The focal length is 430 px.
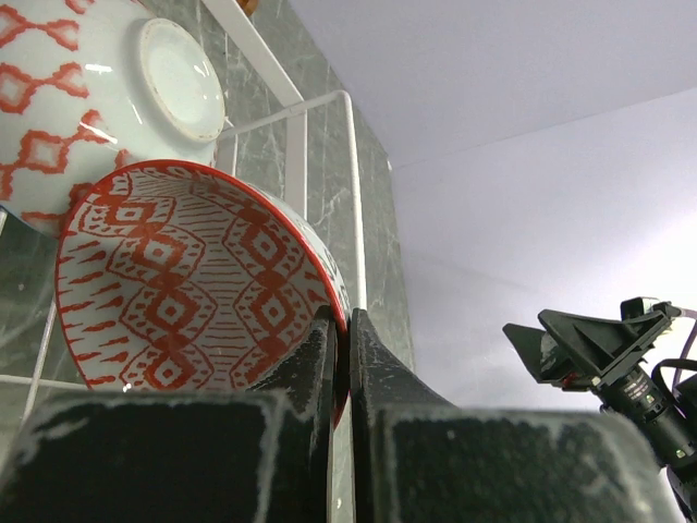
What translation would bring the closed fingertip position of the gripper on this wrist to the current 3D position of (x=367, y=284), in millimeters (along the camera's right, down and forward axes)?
(31, 14, 532)

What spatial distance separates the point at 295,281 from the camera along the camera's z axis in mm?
167

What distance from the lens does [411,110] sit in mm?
847

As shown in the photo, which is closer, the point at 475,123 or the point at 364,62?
the point at 364,62

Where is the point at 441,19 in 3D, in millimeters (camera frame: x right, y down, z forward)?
(144, -373, 642)

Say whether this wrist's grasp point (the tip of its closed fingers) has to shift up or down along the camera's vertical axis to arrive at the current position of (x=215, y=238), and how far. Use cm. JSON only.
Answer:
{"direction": "up", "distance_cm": 2.9}

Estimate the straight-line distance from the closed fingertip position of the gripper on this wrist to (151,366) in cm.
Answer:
8.7

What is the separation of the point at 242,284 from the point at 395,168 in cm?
91.9

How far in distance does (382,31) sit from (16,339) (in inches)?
25.52

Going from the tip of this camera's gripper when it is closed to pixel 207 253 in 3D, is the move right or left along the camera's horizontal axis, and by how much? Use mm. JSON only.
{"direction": "left", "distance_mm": 57}

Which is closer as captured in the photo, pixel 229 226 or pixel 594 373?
pixel 229 226

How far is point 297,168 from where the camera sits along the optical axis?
0.250 metres

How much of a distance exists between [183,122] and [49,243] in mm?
102

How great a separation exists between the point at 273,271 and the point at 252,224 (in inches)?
0.81

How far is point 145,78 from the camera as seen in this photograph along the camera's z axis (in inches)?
6.11

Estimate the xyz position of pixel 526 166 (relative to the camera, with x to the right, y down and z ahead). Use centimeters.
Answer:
(39.1, -21.4, 92.5)

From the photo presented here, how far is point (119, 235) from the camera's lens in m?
0.160

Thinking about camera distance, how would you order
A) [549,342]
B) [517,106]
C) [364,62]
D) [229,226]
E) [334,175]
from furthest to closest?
[517,106]
[364,62]
[334,175]
[549,342]
[229,226]

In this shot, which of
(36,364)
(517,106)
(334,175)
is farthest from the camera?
(517,106)

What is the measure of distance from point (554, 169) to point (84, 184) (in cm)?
93.7

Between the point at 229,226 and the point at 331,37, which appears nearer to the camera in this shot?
the point at 229,226

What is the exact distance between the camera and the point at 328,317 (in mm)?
126

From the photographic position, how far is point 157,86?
0.166m

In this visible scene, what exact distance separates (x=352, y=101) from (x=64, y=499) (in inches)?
33.29

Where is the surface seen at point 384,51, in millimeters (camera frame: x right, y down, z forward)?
(62, -351, 700)

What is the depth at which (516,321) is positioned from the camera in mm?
854

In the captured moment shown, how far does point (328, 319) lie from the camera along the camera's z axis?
12.5 centimetres
